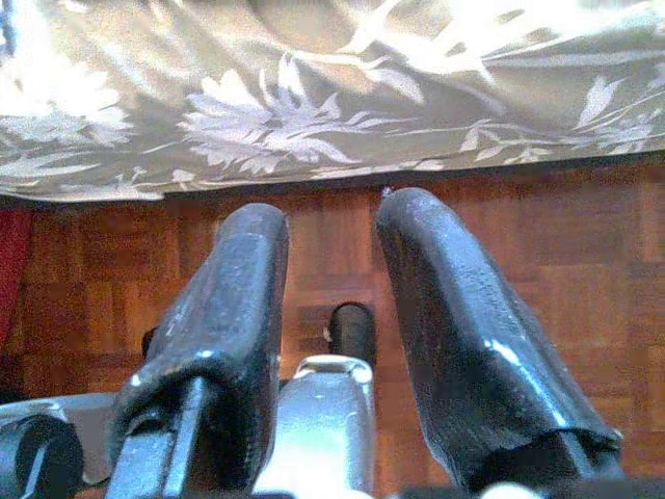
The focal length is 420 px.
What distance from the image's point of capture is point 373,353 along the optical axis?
676mm

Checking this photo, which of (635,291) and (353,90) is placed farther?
(635,291)

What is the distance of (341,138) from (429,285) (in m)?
0.353

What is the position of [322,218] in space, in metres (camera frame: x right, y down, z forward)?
(-0.013, -0.042, 0.711)

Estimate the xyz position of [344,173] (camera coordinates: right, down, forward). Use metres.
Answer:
(0.017, -0.085, 0.507)

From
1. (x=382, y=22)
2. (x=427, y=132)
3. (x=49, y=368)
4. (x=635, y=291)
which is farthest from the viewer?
(x=49, y=368)

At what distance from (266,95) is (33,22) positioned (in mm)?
168

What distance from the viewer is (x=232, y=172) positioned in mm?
481

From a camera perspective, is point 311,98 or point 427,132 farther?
point 427,132

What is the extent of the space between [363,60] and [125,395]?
0.281 metres

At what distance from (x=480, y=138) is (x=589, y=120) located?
0.095 m

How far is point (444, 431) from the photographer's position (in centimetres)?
6.8

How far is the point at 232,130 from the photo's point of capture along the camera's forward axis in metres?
0.372

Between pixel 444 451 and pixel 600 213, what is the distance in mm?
723

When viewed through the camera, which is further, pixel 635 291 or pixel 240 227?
pixel 635 291

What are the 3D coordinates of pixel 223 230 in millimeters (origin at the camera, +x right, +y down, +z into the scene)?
(-20, -3, 79)

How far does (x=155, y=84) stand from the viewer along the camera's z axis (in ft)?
1.022

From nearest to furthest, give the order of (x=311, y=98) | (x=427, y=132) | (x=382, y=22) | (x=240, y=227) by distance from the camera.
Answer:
(x=240, y=227) < (x=382, y=22) < (x=311, y=98) < (x=427, y=132)

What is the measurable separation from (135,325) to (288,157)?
1.604ft

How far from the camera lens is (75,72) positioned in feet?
1.026

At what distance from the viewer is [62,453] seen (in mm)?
351

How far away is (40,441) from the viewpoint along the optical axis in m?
0.337

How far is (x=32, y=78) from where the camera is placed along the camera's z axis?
316 millimetres
